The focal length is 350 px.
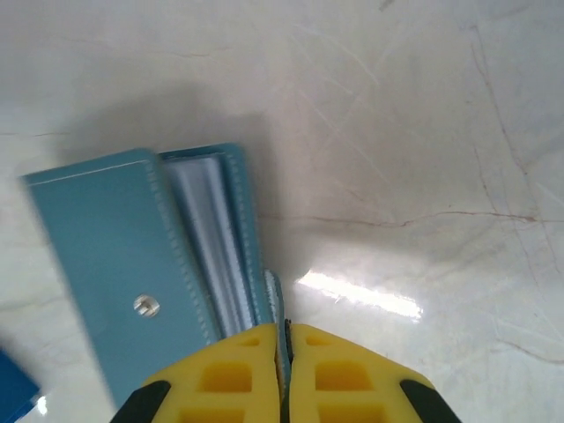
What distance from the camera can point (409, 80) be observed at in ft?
0.33

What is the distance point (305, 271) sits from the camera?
127 millimetres

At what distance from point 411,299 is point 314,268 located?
36 mm

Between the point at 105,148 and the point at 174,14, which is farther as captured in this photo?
the point at 105,148

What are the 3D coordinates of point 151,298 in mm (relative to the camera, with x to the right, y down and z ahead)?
(-42, 29, 115)

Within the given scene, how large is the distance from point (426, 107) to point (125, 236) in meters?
0.10

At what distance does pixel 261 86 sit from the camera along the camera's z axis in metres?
0.11

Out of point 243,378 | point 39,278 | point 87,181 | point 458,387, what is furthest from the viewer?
point 39,278

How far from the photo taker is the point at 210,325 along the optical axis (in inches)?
4.38

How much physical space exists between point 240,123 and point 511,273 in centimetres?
10.0

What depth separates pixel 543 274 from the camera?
0.11 m

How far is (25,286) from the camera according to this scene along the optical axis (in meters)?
0.16

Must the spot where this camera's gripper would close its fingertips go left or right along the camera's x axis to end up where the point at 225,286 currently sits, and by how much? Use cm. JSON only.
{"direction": "left", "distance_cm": 1.8}

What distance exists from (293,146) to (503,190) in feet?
0.21

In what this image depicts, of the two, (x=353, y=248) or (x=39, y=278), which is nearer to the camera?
(x=353, y=248)

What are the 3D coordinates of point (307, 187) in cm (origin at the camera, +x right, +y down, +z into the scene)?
(1.0, -0.9, 11.6)

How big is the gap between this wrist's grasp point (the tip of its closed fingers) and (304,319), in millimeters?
42

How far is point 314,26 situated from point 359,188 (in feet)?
0.17

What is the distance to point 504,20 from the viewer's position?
0.295 feet

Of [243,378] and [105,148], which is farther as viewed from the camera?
[105,148]

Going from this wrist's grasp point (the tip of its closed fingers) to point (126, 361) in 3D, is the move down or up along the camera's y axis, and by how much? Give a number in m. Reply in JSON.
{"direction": "down", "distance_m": 0.022}

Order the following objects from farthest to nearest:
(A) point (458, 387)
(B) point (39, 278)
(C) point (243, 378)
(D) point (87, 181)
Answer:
1. (B) point (39, 278)
2. (A) point (458, 387)
3. (D) point (87, 181)
4. (C) point (243, 378)

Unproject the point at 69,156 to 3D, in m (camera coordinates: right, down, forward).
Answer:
(-0.081, -0.022, 0.134)

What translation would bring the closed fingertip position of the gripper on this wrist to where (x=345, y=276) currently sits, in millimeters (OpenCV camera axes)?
(23, -12, 31)

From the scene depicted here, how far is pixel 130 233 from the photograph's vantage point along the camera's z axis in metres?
0.11

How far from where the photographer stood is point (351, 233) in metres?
0.12

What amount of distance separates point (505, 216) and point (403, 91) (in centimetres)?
5.0
